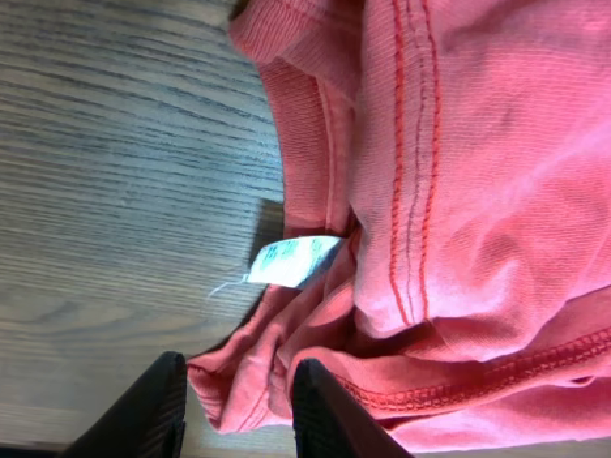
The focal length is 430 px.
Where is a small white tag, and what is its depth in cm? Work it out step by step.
Location: (289, 261)
Edges: (253, 262), (330, 262)
Span in the image = 330 − 253 = 77 px
Physical span ≈ 2.8 cm
Distance = focal length × physical span / span in the image = 430 × 2.8 / 77 = 15.6 cm
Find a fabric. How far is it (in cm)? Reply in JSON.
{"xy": [464, 98], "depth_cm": 9.1}
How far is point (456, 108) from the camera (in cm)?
9.3
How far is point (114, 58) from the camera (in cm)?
11.1
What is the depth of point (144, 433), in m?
0.061
